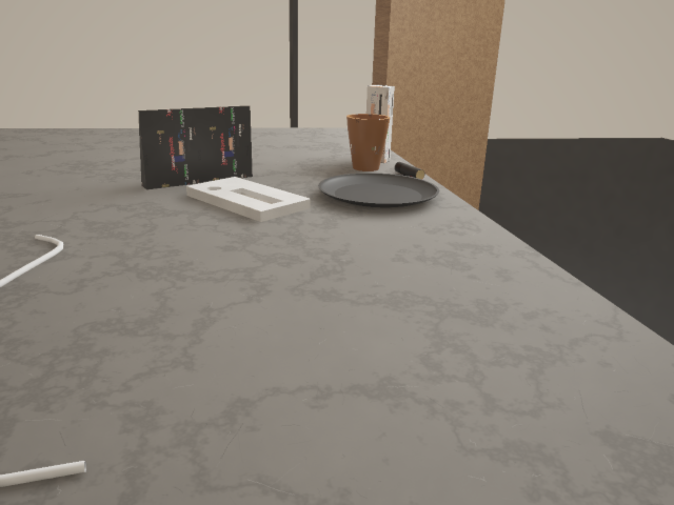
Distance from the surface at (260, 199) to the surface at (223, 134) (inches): 4.9
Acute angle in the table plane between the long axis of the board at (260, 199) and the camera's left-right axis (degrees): 43
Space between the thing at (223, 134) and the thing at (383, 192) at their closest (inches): 4.1
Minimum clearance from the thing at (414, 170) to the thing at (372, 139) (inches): 0.9
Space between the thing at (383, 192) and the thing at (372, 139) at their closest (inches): 2.2
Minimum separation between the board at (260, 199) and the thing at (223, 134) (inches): 1.2
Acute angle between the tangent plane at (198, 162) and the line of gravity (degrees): 0
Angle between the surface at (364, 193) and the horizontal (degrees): 0
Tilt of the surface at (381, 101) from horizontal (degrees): 90
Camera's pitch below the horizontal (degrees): 21
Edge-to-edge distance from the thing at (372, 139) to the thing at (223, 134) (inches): 5.1
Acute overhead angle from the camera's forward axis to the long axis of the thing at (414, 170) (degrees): 27
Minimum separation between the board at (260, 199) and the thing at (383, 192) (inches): 0.9
